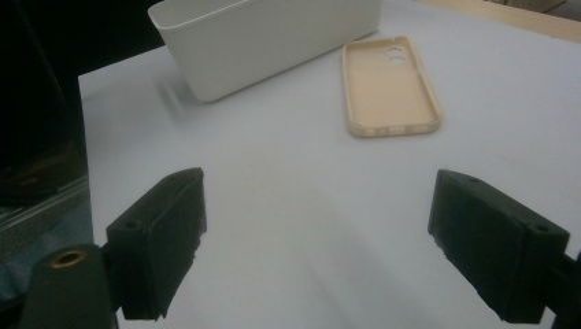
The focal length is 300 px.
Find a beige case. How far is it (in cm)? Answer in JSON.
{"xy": [392, 104], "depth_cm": 29.6}
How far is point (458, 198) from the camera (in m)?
0.083
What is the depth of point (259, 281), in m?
0.199
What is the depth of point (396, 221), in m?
0.211
